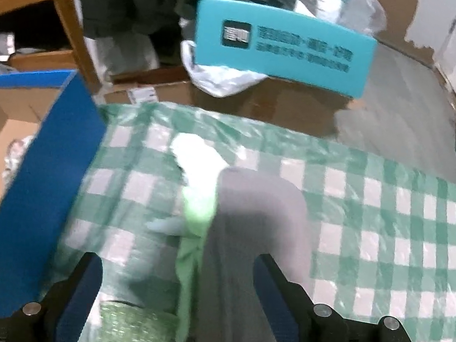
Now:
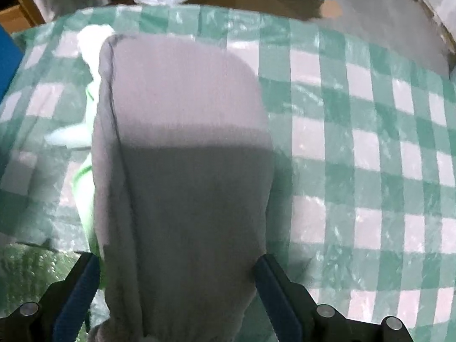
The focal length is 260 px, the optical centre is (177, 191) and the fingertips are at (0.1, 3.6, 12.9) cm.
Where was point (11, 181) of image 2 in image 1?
[110, 252]
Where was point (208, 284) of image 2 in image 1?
[269, 334]
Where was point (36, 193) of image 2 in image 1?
[133, 264]
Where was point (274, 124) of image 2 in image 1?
[308, 228]
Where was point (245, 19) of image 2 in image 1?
[296, 139]
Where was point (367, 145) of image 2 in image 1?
[371, 242]
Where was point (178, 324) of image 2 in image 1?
out of view
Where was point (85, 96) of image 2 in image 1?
[173, 190]
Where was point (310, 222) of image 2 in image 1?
[324, 297]
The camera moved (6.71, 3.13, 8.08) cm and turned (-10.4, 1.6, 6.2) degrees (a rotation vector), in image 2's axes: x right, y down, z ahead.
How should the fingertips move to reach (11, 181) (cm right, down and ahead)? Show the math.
Same point in image 1: (110, 252)
Lens distortion: too large to triangulate
Depth ~ 18.7 cm
Right of the camera ~ -14.0 cm
Down from the camera ~ -0.9 cm
Offset = (right, down, depth) - fingertips = (-14.0, -0.9, 18.7) - (0.1, 3.6, 12.9) = (-14.1, -4.5, 5.8) cm
Between the fingers? no
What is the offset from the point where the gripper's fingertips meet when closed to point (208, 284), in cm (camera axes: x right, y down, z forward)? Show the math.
Same point in image 1: (269, 334)
Lens distortion: too large to triangulate
Depth ~ 11.4 cm
Right of the camera ~ 1.5 cm
Down from the camera ~ 4.3 cm
Offset = (right, down, depth) - fingertips = (1.5, 4.3, 11.4) - (0.1, 3.6, 12.9) = (1.4, 0.7, -1.5) cm
Between the fingers? yes
